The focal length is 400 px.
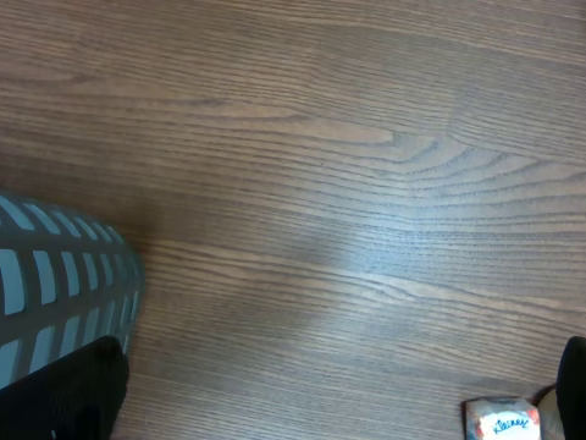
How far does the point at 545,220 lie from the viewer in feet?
1.08

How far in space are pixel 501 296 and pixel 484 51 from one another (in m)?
0.21

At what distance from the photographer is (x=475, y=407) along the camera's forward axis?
12.31 inches

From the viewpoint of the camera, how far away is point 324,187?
0.34 m

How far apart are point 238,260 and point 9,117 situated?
227mm

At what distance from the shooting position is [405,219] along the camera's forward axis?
1.093 feet

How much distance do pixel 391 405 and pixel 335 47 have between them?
309 mm

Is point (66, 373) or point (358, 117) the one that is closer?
point (66, 373)

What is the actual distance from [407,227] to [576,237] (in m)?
0.15

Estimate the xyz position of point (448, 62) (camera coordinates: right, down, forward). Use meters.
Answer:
(0.137, -0.138, 0.338)

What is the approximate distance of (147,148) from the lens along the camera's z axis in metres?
0.34

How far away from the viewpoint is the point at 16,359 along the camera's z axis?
16.1 centimetres

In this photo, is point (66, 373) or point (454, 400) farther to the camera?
point (454, 400)

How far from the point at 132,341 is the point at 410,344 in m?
0.23

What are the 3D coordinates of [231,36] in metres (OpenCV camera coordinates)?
(-0.053, -0.158, 0.345)

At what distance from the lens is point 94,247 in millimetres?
235

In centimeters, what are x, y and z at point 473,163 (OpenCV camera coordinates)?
(15.7, -4.9, 33.3)

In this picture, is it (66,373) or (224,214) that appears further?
(224,214)

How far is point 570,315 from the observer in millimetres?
325

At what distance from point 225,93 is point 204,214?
104mm

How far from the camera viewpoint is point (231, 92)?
1.125 feet
